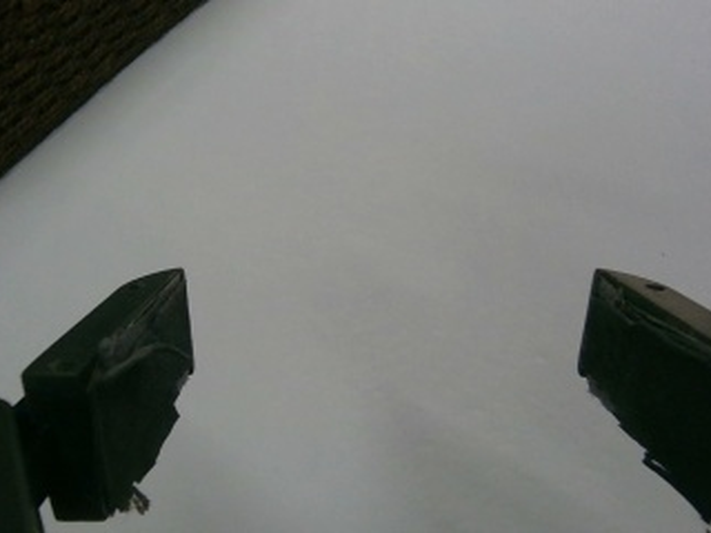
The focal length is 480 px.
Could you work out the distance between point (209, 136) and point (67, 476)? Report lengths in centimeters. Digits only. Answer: 25.6
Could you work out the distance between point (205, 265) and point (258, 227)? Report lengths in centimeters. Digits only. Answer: 3.3
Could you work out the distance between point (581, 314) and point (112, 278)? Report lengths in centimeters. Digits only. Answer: 22.4
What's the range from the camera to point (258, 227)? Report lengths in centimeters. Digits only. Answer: 24.4
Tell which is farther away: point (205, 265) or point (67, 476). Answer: point (205, 265)
